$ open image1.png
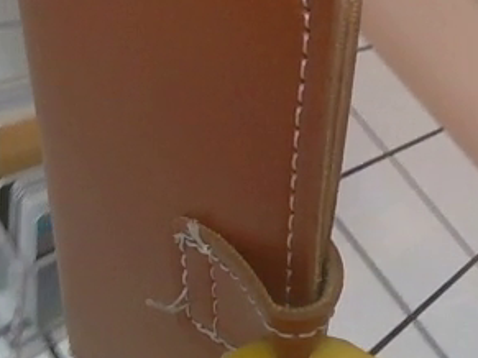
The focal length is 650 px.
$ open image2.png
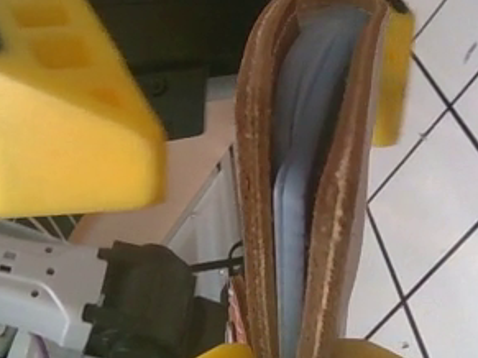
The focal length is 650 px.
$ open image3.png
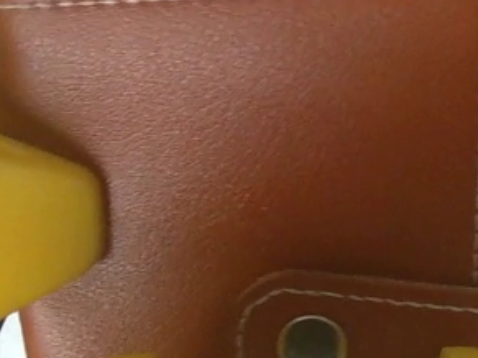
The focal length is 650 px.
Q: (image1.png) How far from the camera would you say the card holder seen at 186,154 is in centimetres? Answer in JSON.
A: {"result_cm": 9.6}
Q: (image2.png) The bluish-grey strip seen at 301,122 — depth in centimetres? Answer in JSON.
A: {"result_cm": 7.5}
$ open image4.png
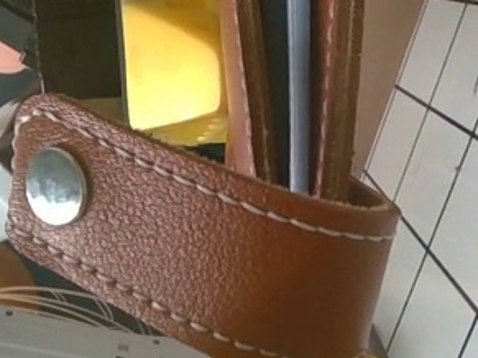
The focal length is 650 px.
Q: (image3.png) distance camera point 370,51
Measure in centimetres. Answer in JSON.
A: {"result_cm": 8.2}
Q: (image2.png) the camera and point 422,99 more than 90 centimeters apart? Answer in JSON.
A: {"result": false}
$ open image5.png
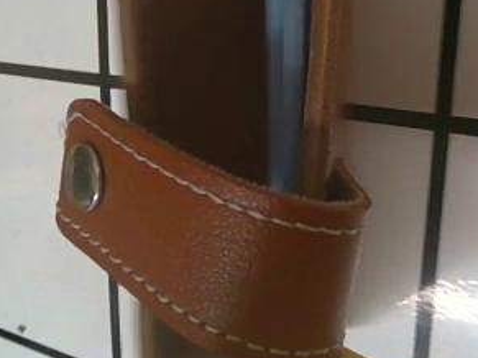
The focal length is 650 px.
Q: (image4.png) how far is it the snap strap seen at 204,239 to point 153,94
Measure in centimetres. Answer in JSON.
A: {"result_cm": 9.3}
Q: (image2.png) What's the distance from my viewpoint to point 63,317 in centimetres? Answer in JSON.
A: {"result_cm": 45.2}
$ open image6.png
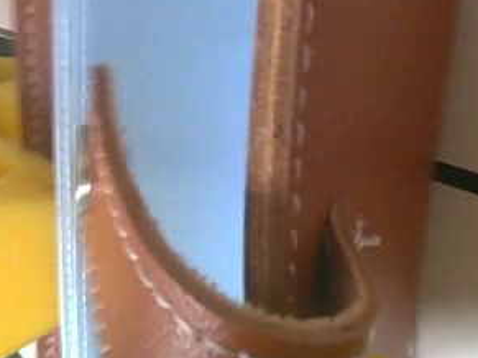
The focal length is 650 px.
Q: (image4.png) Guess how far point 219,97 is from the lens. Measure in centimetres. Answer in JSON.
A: {"result_cm": 15.2}
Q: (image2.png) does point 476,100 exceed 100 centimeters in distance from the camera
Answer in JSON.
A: {"result": false}
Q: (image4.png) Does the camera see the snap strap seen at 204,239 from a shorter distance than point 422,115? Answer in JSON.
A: {"result": true}
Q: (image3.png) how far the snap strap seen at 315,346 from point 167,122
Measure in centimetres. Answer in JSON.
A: {"result_cm": 3.8}
